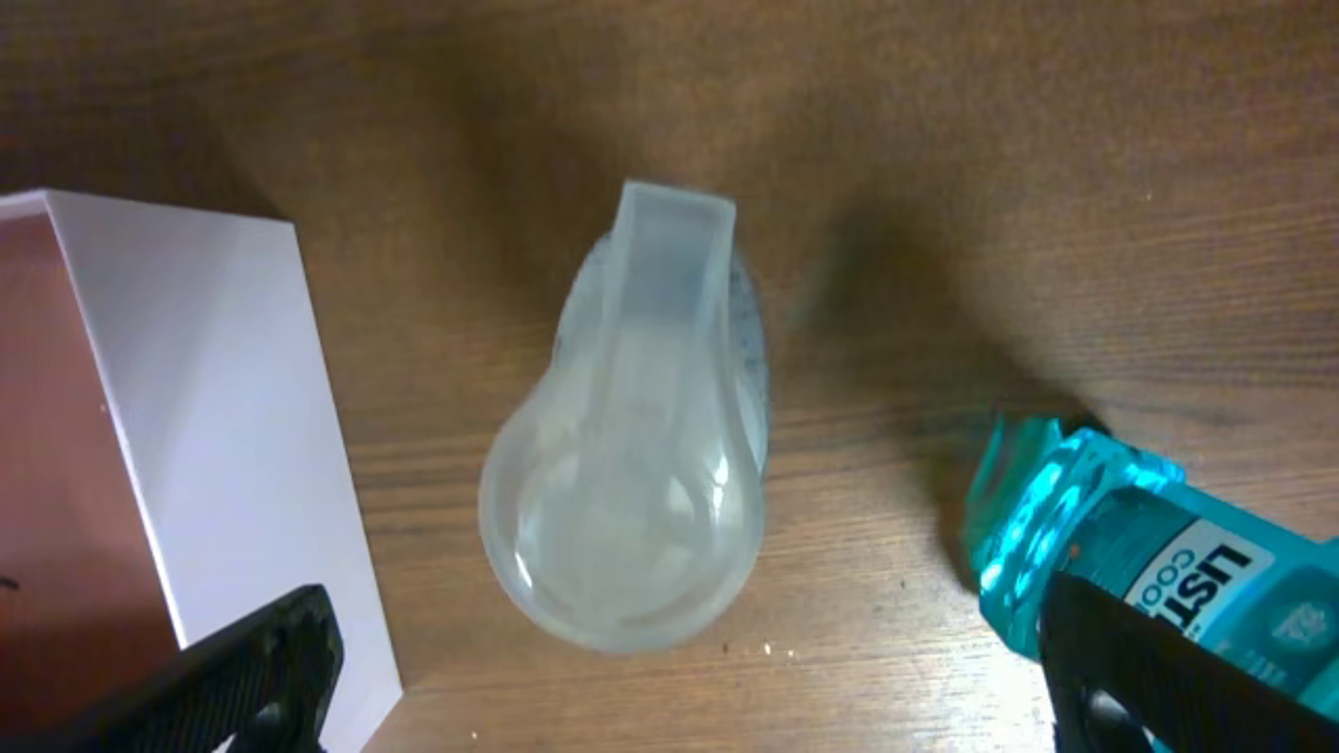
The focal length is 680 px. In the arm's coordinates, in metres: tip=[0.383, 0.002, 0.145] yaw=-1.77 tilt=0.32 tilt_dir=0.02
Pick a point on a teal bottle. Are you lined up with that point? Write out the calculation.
Teal bottle: at (1084, 509)
Going straight down, the gripper lands at: (670, 574)
Error right in the image ≈ 0.119 m
Error up in the image ≈ -0.018 m (measured in the arm's xy plane; from this camera angle, the point appears above the landing spot)
Image right, in the arm's axes = (cos(yaw), sin(yaw)) = (cos(-1.77), sin(-1.77)) = (-0.198, -0.980)
Image up, in the arm's axes = (-sin(yaw), cos(yaw)) = (0.980, -0.198)
Move = error right · image right + error up · image up = 0.119 · (-0.198, -0.980) + (-0.018) · (0.980, -0.198) = (-0.041, -0.113) m
Goal = tip + move = (0.383, 0.002) + (-0.041, -0.113) = (0.342, -0.111) m
Distance to move = √((-0.041)² + (-0.113)²) = 0.120 m
Lined up (within 0.02 m)? 0.120 ≥ 0.02, so no
